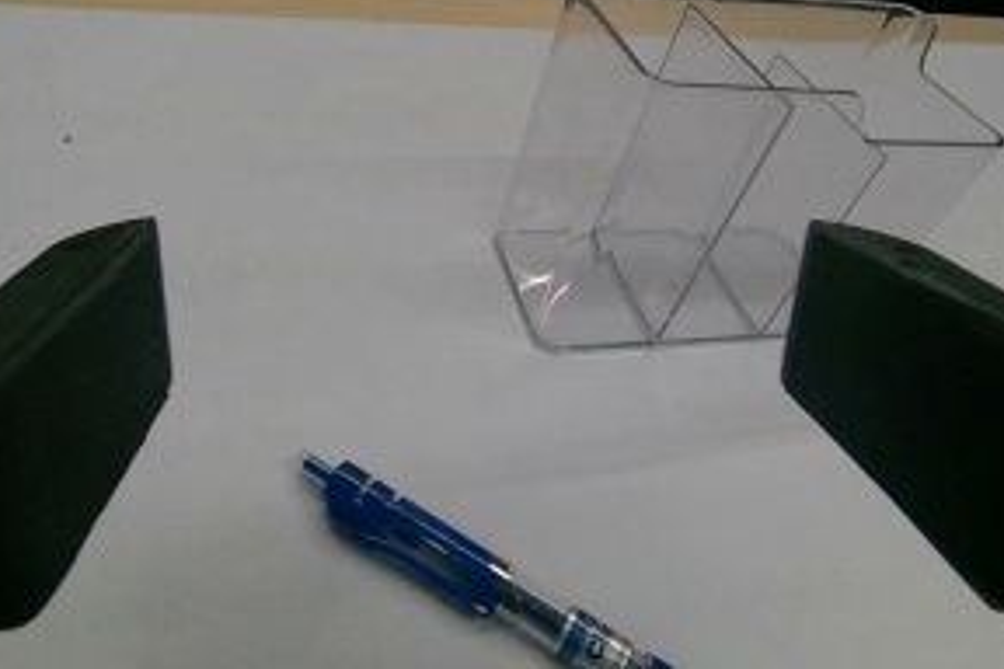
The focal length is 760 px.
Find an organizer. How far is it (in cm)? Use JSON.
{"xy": [737, 175], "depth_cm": 21.3}
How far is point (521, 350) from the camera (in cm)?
24.9
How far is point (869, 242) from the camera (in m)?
0.10
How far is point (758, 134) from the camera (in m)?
0.20
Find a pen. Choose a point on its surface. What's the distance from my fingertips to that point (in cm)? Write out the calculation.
Where the fingertips would meet: at (496, 264), depth ≈ 11.2 cm
Pen: at (475, 573), depth ≈ 18.3 cm
Ahead = object depth - fingertip depth = 18.3 - 11.2 = 7.1 cm
Right of the fingertips ≈ 0.1 cm
Down from the fingertips ≈ 7.6 cm
Distance = √(ahead² + right² + down²) = √(7.1² + 0.1² + 7.6²) = 10.4 cm
